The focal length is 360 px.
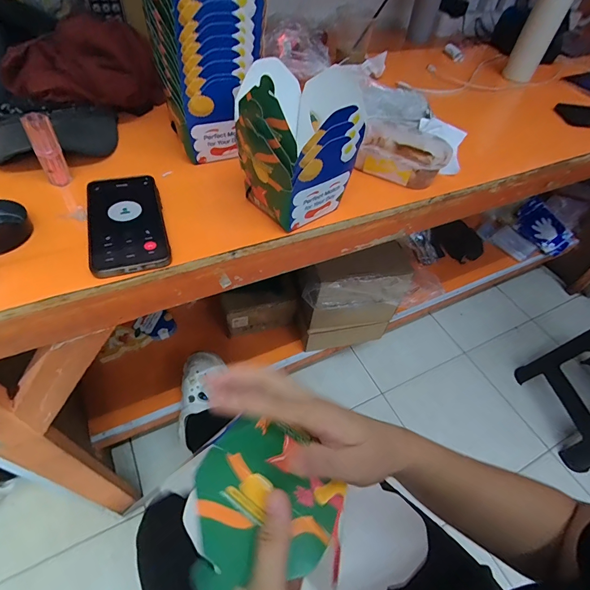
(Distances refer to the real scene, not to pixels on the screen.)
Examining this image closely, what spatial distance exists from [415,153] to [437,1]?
0.712 m

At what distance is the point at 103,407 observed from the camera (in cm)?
93.2

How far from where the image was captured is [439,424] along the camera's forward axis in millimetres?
1215

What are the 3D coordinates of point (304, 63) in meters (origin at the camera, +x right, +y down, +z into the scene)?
(0.017, -0.410, 0.631)

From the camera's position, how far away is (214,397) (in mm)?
906

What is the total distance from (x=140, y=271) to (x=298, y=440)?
235 millimetres

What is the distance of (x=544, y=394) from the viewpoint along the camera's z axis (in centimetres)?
118.6

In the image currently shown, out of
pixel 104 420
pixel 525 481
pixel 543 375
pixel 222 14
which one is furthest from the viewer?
pixel 543 375

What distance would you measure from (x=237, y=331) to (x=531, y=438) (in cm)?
100.8

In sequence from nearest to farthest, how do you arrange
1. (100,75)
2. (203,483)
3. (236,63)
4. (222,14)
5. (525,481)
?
(203,483)
(525,481)
(222,14)
(236,63)
(100,75)

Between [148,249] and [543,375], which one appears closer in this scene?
[148,249]

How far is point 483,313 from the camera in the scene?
1.486m

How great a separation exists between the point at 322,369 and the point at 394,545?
0.886 meters

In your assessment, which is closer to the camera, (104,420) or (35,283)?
(35,283)

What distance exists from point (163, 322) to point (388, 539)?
84.2 cm

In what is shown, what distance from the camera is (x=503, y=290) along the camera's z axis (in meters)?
1.572

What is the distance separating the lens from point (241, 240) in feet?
1.696

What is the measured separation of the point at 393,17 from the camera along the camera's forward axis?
1.014 meters

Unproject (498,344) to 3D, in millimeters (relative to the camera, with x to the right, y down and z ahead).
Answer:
(801, 197, 1402)

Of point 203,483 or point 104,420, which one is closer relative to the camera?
point 203,483

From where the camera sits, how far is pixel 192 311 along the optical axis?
1089 millimetres

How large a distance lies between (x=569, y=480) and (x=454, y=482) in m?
1.155

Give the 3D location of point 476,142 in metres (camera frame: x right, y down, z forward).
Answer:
(0.518, -0.435, 1.016)
